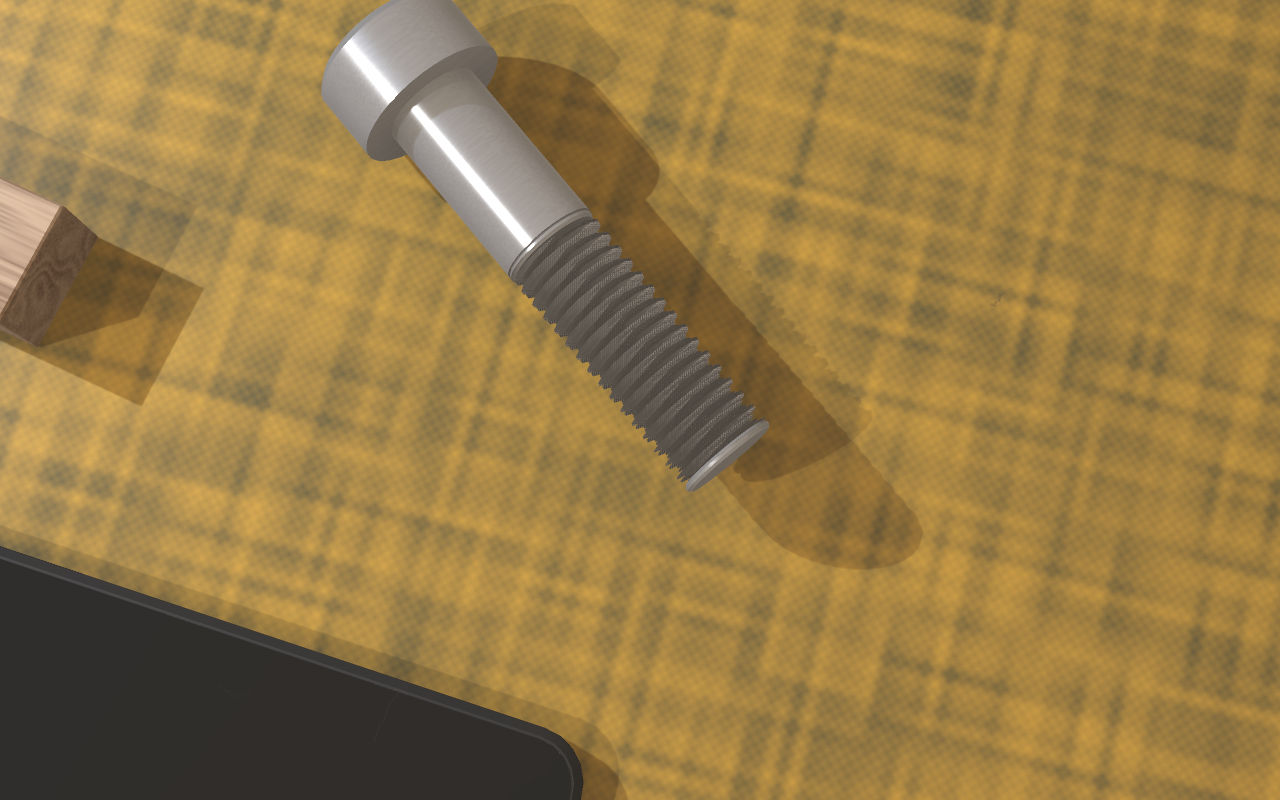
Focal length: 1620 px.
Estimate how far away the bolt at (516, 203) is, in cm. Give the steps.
True size ≈ 10.4 cm
Endpoints: (363, 20), (731, 462)
Size in pixels = √((731 - 363)² + (462 - 20)²) = 575 px
Distance = focal length · true size / size in pixels = 1620 · 10.4 / 575 = 29.3 cm
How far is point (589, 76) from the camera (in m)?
0.32
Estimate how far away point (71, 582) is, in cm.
29.6
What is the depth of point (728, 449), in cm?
28.4
